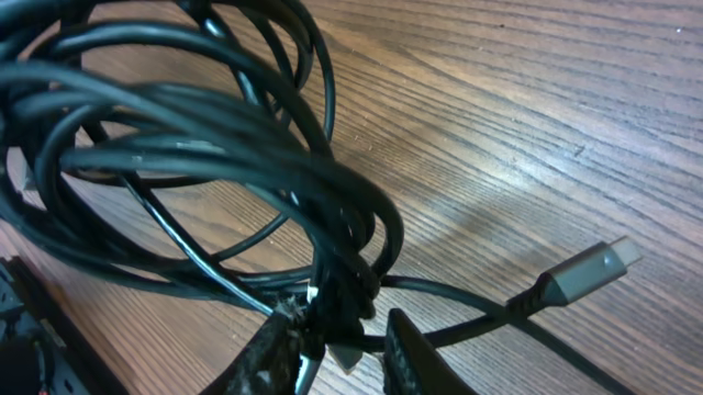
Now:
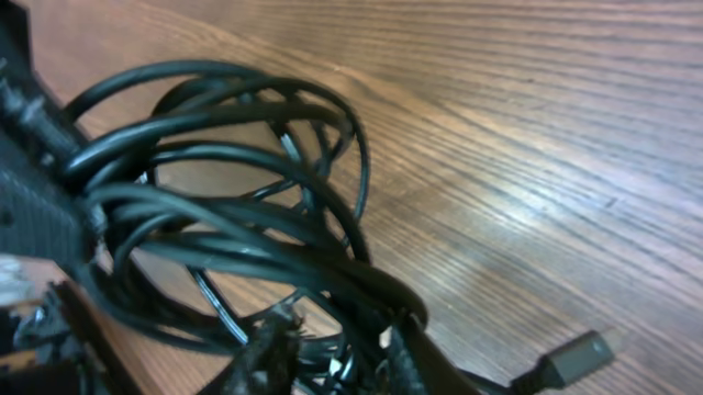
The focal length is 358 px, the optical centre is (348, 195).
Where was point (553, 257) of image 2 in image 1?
[521, 208]
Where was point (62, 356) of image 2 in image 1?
[17, 333]
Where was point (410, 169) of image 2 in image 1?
[377, 123]
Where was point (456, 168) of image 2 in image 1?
[424, 121]
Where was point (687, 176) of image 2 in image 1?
[653, 121]
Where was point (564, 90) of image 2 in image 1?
[535, 35]
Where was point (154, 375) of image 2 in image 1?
[118, 349]
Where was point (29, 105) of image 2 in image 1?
moved
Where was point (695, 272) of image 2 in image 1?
[657, 217]
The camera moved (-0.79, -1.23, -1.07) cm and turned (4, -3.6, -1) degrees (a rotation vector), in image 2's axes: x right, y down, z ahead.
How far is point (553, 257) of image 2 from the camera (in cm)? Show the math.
Match in image 1: (521, 208)
Lens distortion: small
With the camera's turn undone = (521, 208) rotated by (-4, 3.6, 1) degrees = (550, 237)
Shift in y = 237 − 257 = -20 px
Pixels from centre = 237 − 195 = 42 px
Depth = (focal length × move down − pixels from centre × move ahead) ÷ shift = (358 × (-1.23) − 42 × (-1.07)) ÷ (-20) = (-440.34 − (-44.94)) ÷ (-20) = -395.4 ÷ (-20) = 19.8 cm
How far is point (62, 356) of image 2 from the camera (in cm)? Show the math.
Match in image 1: (17, 333)
Lens distortion: small
With the camera's turn undone = (17, 333) rotated by (-4, 3.6, 1) degrees = (46, 349)
Shift in x = 46 − 62 = -16 px
Pixels from centre = 46 − 348 = -302 px
Depth = (focal length × move right − pixels from centre × move ahead) ÷ shift = (358 × (-0.79) − (-302) × (-1.07)) ÷ (-16) = (-282.82 − 323.14) ÷ (-16) = -605.96 ÷ (-16) = 37.9 cm
